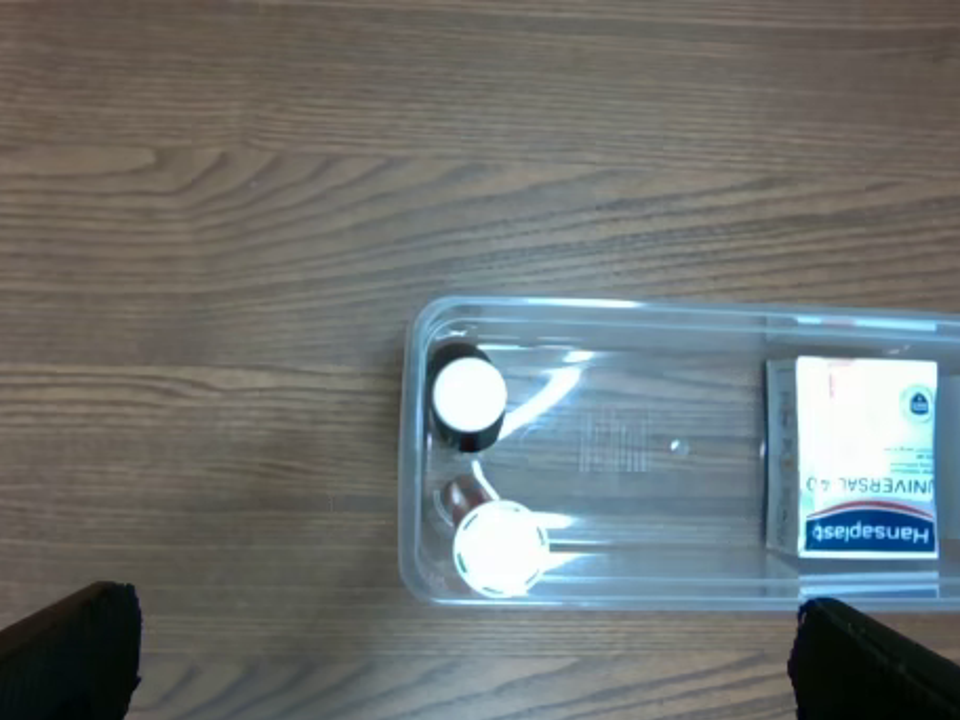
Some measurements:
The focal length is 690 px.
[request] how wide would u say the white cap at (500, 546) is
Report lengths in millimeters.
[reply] 34
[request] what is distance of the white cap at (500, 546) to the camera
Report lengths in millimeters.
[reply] 242
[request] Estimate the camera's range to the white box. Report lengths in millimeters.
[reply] 355
